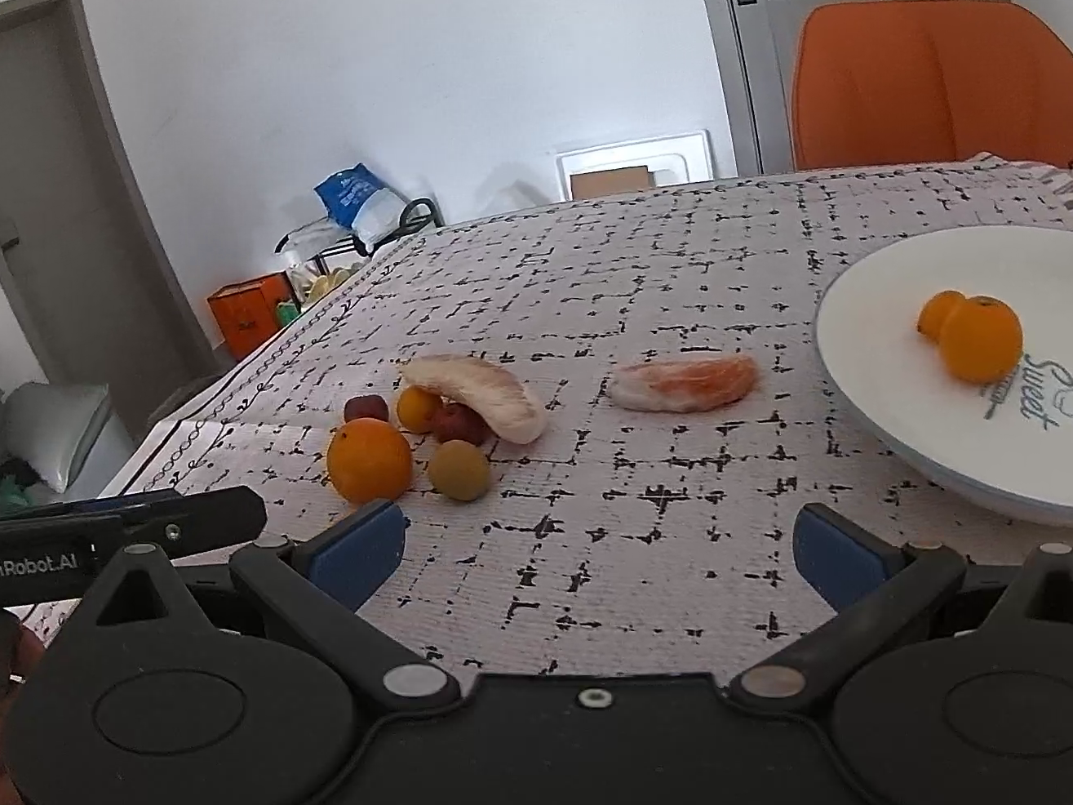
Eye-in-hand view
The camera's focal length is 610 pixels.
Prompt: Could you tell me the width of the peeled citrus segment at (685, 382), in mm? Number only.
Response: 26

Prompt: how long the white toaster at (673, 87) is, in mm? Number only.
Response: Not in the image

